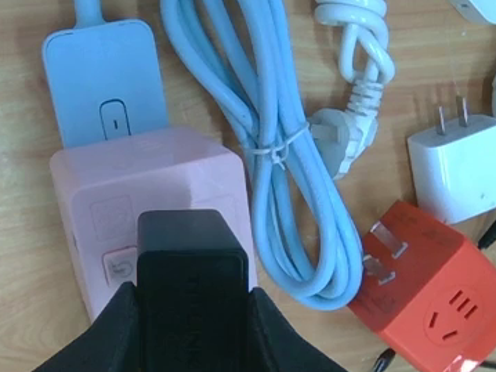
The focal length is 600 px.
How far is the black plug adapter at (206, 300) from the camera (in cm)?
13.3
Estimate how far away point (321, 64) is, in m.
0.280
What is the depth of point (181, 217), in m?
0.155
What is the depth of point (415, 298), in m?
0.263
